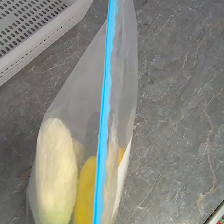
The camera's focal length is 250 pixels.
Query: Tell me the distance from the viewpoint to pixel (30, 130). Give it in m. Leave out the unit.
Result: 0.418
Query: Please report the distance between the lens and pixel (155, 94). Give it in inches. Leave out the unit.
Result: 20.3
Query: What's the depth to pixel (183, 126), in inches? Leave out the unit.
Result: 19.7
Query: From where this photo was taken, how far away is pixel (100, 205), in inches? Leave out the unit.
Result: 4.0
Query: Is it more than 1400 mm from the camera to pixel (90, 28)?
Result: no
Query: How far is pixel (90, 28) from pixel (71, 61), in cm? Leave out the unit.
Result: 9.1
